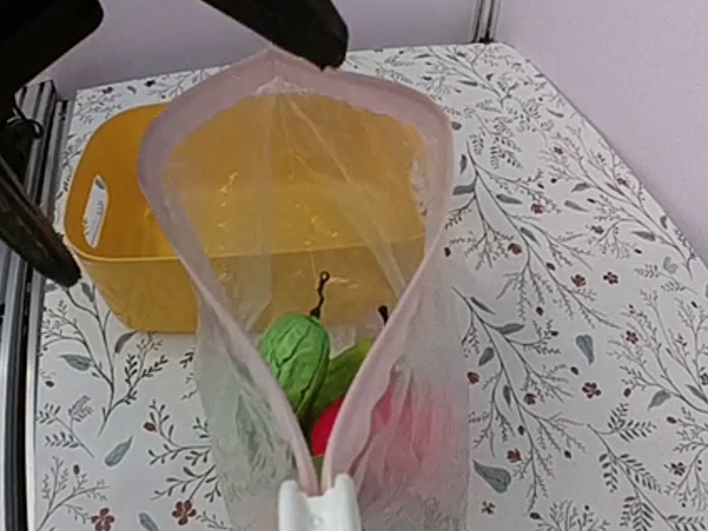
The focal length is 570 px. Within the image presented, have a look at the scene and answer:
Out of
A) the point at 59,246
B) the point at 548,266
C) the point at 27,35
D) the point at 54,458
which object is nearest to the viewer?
the point at 59,246

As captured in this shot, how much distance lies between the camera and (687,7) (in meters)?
0.525

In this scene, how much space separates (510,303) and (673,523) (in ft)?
0.829

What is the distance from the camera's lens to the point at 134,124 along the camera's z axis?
0.513 meters

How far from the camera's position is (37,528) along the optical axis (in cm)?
35.2

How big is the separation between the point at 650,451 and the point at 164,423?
405 mm

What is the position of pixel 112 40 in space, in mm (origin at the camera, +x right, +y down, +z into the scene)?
(-361, -337, 757)

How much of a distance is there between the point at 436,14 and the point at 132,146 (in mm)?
601

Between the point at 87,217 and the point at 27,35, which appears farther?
the point at 87,217

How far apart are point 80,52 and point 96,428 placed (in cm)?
60.6

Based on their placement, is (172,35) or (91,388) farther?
(172,35)

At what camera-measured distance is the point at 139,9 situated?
2.414 ft

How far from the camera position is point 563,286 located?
1.781ft

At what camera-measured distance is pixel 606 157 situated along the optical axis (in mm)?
693

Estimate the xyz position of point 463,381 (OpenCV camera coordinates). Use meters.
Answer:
(0.091, 0.097, 0.463)

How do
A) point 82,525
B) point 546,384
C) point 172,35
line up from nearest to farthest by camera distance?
point 82,525 < point 546,384 < point 172,35

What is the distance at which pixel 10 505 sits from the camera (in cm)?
36.2

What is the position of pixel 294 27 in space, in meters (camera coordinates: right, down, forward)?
(-0.013, -0.054, 0.120)

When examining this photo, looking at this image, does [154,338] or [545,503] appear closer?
[545,503]

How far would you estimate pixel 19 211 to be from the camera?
0.089m

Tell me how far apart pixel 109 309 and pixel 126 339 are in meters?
0.041

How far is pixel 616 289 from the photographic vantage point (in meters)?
0.544

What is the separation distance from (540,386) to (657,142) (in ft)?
1.223
